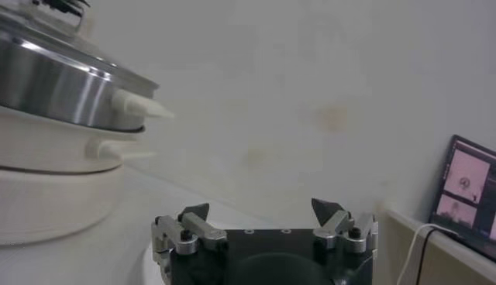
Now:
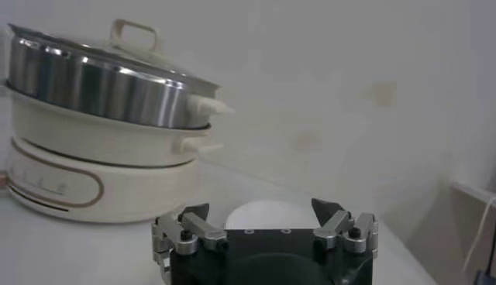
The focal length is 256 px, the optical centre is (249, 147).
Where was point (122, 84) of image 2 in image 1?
[26, 63]
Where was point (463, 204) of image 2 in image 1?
[394, 231]
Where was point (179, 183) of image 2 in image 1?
[97, 195]
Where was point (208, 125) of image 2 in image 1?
[141, 128]
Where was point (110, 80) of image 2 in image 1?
[7, 56]
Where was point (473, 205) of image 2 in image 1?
[403, 233]
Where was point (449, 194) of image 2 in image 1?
[383, 220]
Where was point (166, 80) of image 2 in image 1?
[89, 68]
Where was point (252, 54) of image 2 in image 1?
[206, 63]
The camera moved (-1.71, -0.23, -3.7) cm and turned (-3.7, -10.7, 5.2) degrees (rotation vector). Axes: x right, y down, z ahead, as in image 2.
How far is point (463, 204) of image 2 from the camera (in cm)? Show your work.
Match in image 1: (394, 231)
Lens distortion: small
Corrected for the turn = (394, 231) rotated by (3.7, 10.7, -5.2) degrees = (469, 206)
Disparity in x = 469 − 463 = 6 px, too small to triangulate
Depth by eye ≈ 65.5 cm
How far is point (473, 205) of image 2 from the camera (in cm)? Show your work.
Match in image 1: (403, 233)
Lens distortion: small
Corrected for the turn = (403, 233) rotated by (3.7, 10.7, -5.2) degrees = (481, 208)
Disparity in x = 481 − 473 = 8 px, too small to triangulate
Depth by eye ≈ 61.9 cm
